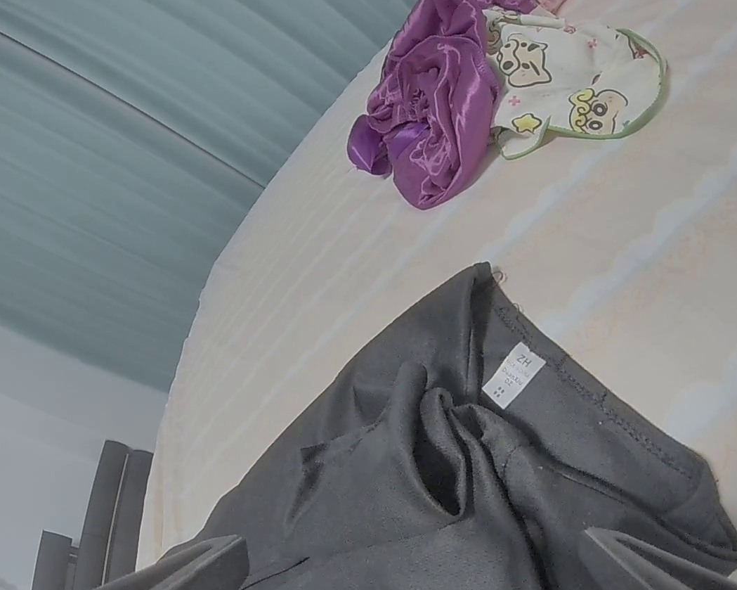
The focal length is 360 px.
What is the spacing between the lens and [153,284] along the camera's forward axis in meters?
1.893

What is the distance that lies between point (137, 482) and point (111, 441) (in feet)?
0.970

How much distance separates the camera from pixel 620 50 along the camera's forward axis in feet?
0.662

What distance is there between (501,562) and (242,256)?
99.8 cm

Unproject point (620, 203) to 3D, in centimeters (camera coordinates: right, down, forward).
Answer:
(13.4, -5.4, 17.2)

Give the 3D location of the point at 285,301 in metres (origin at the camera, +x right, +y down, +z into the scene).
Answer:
(-0.114, 0.007, 0.501)

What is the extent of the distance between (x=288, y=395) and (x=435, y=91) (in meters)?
0.306

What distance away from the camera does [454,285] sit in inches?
8.30

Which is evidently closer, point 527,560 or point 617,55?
point 527,560

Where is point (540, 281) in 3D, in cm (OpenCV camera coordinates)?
(9.5, -0.9, 19.0)

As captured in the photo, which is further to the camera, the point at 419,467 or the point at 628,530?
the point at 419,467

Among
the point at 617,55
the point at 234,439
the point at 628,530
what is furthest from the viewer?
the point at 234,439

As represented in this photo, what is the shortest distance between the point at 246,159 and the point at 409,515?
1.720 meters

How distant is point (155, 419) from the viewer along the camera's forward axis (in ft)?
7.089

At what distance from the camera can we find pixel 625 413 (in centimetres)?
11.8

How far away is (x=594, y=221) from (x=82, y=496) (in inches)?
99.84

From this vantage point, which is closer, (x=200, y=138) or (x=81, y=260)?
(x=200, y=138)

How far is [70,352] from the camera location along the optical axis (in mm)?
2010

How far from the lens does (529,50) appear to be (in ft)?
0.761

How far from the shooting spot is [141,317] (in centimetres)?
199.4

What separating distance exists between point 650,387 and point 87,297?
8.032 ft

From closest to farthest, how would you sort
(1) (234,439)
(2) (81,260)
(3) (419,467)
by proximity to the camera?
(3) (419,467) < (1) (234,439) < (2) (81,260)

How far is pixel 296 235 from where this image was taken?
0.623m
